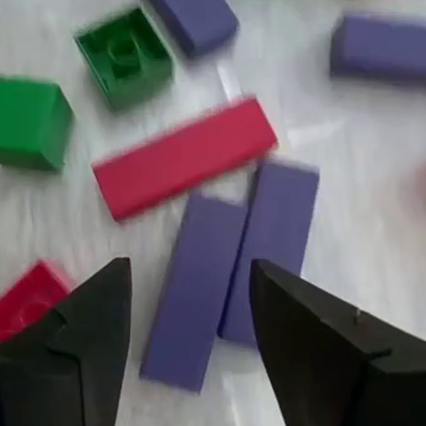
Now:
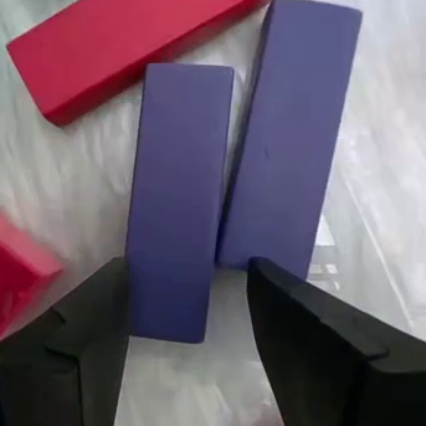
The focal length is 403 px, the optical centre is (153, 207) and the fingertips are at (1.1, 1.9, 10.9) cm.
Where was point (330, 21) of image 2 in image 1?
[298, 181]
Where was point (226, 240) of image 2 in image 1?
[228, 318]
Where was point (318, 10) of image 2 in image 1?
[290, 173]
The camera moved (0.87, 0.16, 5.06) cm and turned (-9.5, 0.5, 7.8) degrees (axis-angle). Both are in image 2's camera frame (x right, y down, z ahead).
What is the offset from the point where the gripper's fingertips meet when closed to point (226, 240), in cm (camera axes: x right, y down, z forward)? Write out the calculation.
In image 1: (228, 318)
Lens distortion: small
Without the rotation = (228, 318) rotated by (9.5, -0.5, -7.8) degrees = (232, 238)
Disparity in x = 232 − 226 = 6 px, too small to triangulate
Depth by eye ≈ 11.0 cm
Right of the camera = (x − centre x) × depth ÷ focal length = (226 − 153) × 11.0 ÷ 403 = 2.0 cm
Down from the camera = (y − centre y) × depth ÷ focal length = (240 − 207) × 11.0 ÷ 403 = 0.9 cm
From the fingertips = (right, down, depth) − fingertips = (2.0, 0.9, 11.0) − (1.1, 1.9, 10.9) = (0.9, -1.0, 0.1) cm
Is that point where the fingertips would close? yes
